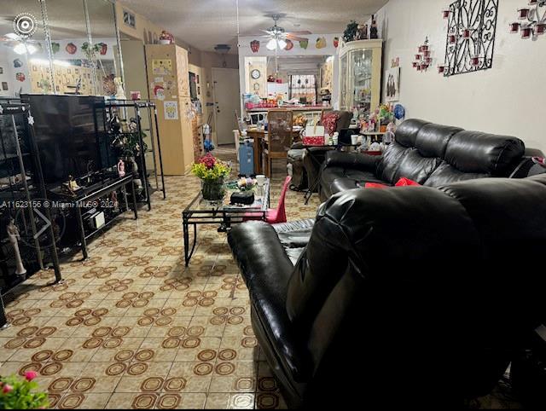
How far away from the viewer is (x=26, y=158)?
2812mm

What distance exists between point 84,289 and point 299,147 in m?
3.47

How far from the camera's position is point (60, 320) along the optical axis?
2236mm

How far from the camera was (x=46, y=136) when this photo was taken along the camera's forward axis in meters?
3.01

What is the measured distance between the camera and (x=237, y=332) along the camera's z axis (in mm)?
2070

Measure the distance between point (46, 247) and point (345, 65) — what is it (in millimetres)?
5036

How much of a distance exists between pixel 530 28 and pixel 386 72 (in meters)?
3.22

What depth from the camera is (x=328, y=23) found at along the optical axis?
23.0 feet

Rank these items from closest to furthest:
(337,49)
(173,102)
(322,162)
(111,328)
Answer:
(111,328) < (322,162) < (173,102) < (337,49)

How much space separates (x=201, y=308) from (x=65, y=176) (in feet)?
6.19

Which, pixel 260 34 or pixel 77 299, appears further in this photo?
pixel 260 34

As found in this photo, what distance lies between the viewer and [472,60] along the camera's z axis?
2.97m

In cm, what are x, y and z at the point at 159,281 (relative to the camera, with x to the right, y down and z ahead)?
(-82, 56, 268)

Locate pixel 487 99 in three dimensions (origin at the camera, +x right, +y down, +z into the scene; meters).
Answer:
(1.61, -0.80, 2.77)

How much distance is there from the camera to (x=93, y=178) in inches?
145

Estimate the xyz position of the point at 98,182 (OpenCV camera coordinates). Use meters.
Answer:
(-1.71, -0.23, 3.61)

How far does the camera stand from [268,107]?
8.17m

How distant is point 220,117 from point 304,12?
4921 millimetres

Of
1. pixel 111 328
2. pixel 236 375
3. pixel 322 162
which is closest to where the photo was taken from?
pixel 236 375

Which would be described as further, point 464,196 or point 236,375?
point 236,375

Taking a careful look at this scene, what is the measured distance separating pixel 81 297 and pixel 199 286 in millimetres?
786

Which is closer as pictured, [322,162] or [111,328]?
[111,328]

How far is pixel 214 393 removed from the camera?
1.63 meters
